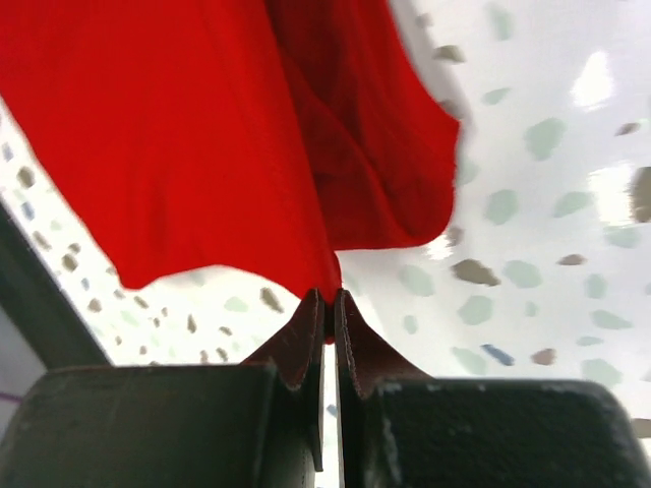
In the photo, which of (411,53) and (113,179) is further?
(113,179)

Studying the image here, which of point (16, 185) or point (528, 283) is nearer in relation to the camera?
point (528, 283)

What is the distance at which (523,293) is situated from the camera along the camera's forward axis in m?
0.176

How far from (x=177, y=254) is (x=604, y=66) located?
8.97 inches

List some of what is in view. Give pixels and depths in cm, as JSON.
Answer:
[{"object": "red cloth", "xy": [184, 132], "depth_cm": 20.8}]

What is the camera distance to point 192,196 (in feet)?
0.729

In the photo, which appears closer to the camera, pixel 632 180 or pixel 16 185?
pixel 632 180

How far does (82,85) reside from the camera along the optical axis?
0.222 metres

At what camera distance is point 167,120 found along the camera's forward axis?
0.209 m

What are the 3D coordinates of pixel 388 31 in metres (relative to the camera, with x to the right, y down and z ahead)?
(0.020, -0.082, 0.148)

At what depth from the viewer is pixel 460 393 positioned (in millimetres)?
32

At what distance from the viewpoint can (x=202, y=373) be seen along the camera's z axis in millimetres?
34

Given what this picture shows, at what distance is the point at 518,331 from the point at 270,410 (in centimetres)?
17.5

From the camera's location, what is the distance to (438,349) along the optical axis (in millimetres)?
208

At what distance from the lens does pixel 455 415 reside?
3.1 cm

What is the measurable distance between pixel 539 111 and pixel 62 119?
0.848 ft

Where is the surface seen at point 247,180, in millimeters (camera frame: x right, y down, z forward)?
(-44, -36, 206)

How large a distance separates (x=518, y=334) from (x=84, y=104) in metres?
0.264
